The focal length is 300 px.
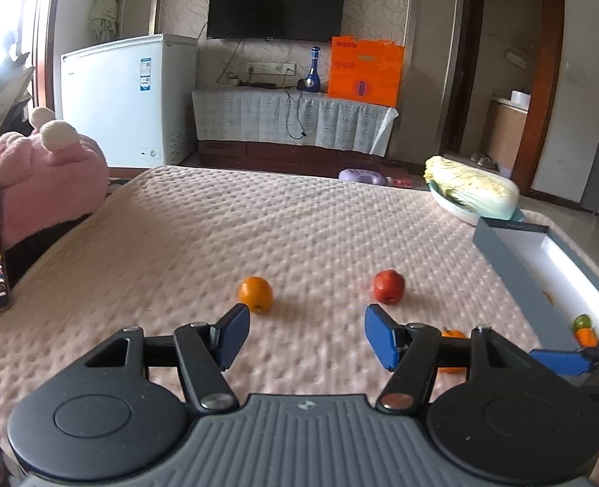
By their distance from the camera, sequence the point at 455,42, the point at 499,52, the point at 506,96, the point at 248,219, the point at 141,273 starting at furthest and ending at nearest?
1. the point at 506,96
2. the point at 499,52
3. the point at 455,42
4. the point at 248,219
5. the point at 141,273

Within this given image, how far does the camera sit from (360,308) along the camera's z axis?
11.56 inches

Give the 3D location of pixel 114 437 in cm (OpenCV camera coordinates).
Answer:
(-3.7, 3.9, 4.3)

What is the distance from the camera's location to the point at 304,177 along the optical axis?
0.576 m

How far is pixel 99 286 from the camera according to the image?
274 millimetres

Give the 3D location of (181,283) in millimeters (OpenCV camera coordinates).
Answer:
(-123, 42, 300)

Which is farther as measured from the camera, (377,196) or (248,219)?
(377,196)

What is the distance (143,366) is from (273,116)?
1777 mm

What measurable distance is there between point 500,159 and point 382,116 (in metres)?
2.019

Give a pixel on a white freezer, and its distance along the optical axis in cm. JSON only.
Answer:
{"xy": [129, 97], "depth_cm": 141.3}

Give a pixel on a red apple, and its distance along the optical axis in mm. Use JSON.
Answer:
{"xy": [389, 287], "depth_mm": 289}

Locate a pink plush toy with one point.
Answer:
(43, 179)

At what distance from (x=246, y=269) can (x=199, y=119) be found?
66.54 inches

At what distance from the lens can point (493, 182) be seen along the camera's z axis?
461mm

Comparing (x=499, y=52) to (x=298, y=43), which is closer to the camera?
(x=298, y=43)

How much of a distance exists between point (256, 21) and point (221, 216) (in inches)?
74.56

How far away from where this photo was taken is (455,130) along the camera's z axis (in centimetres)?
300.5

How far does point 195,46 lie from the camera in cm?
168.2

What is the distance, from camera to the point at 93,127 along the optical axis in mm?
1496

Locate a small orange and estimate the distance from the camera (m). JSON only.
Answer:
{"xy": [256, 293], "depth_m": 0.268}

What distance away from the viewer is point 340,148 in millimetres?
1741
